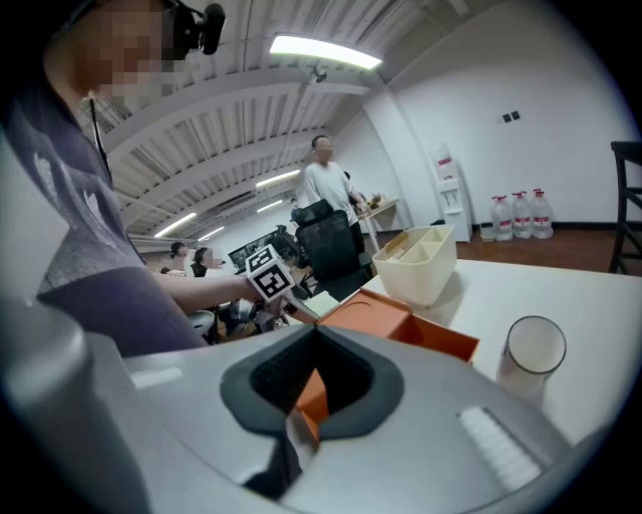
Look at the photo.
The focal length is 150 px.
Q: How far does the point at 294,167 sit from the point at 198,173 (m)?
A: I'd say 2.86 m.
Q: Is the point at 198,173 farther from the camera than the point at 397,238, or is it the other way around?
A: The point at 198,173 lies farther out.
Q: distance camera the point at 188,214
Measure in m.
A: Roughly 3.55 m.
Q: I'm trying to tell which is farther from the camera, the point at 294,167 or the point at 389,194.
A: That would be the point at 294,167.
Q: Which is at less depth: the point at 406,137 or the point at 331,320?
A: Closer: the point at 331,320
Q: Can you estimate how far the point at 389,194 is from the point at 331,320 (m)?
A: My estimate is 3.07 m.
